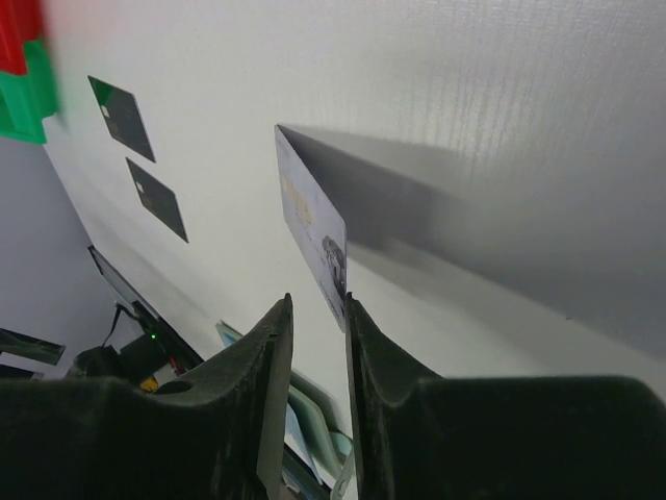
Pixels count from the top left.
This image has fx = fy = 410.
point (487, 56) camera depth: 4.2 inches.
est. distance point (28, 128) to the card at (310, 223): 17.0 inches.
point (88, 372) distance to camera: 23.4 inches.
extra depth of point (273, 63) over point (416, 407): 5.0 inches.
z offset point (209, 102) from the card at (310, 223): 1.8 inches.
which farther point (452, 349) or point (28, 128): Point (28, 128).
